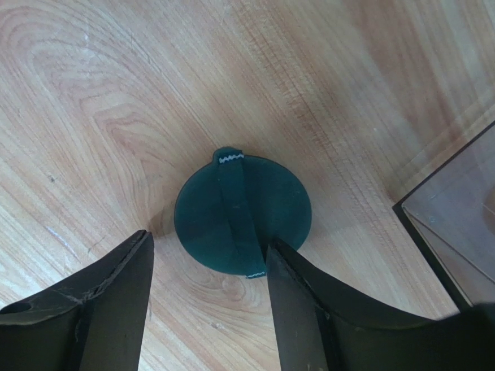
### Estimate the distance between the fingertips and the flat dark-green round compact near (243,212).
I estimate 25 millimetres.

